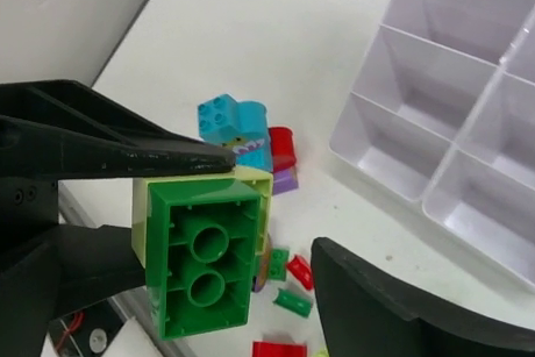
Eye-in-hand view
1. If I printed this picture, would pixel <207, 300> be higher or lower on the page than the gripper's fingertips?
Lower.
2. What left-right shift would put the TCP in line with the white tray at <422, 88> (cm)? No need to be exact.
Right by 21cm.
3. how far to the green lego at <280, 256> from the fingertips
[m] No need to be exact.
0.32m.
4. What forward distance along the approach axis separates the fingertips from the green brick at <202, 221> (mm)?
6mm.
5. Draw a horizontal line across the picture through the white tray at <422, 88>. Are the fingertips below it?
Yes.
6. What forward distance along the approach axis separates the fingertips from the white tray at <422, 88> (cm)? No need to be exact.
25cm.
